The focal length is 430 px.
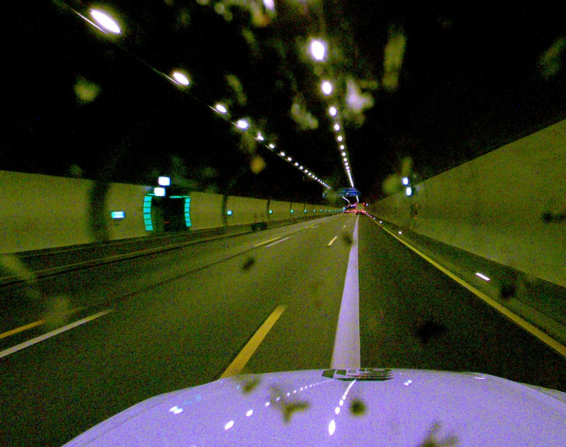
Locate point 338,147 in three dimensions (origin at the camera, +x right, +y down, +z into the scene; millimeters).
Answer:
(5818, -7678, 42522)

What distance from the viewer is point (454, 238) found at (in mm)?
15416

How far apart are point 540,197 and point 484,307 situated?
366cm

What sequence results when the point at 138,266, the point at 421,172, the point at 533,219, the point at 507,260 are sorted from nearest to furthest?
the point at 533,219, the point at 507,260, the point at 138,266, the point at 421,172

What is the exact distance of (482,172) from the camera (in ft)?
39.7

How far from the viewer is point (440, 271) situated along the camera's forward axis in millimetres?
9901

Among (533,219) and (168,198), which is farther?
(168,198)

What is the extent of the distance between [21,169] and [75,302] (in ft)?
40.3

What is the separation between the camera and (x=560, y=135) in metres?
7.11

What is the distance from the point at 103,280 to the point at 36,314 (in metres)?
3.29

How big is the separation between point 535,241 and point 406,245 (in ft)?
29.5

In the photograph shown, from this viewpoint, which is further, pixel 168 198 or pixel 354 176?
pixel 354 176

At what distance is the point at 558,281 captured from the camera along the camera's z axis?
704cm

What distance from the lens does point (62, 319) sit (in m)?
6.67

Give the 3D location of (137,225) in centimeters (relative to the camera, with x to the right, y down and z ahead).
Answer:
(-817, 5, 2661)

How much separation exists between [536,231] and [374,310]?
15.5ft

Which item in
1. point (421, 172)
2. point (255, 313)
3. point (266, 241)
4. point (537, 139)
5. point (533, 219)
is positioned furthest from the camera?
point (421, 172)

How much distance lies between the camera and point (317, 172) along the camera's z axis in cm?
7149

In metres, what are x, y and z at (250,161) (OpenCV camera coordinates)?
(-2.73, -5.90, 41.48)

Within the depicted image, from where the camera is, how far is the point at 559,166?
7.38m

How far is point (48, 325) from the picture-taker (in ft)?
20.9

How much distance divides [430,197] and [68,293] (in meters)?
17.6

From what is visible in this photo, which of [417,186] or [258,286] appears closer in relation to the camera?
[258,286]
